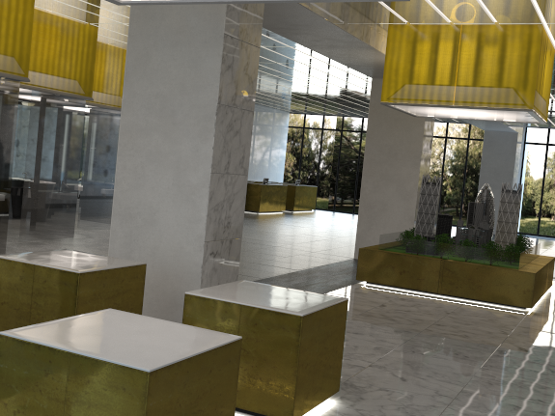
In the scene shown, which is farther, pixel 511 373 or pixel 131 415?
pixel 511 373

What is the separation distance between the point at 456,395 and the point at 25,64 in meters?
11.2

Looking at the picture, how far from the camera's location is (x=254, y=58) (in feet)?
42.3

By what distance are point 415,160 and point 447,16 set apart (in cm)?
757

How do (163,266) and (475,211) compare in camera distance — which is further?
(475,211)

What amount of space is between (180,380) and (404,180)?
19.7 metres

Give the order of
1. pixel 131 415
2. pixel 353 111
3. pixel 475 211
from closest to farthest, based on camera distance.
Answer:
pixel 131 415 → pixel 475 211 → pixel 353 111

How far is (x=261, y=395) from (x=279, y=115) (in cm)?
4376

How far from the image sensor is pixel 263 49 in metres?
24.5

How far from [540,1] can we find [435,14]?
91.9 inches

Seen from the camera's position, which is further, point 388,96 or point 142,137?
point 388,96

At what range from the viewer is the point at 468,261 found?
62.9 ft

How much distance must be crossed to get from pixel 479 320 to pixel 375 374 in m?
5.96

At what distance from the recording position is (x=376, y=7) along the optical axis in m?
17.1

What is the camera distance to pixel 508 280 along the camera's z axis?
60.9ft

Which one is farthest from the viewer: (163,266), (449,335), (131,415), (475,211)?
(475,211)

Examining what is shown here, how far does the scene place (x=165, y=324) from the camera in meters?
6.86

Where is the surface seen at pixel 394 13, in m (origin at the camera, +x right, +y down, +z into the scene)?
(2.36, -4.05, 17.73)

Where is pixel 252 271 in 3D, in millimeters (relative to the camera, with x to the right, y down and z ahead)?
(-637, 1495, 19714)

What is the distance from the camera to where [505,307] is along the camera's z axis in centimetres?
1884

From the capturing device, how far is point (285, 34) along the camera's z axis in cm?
1787

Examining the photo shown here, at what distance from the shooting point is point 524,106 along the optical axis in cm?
1807

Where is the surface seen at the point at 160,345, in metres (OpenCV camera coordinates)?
(-0.87, 1.02, 6.11)
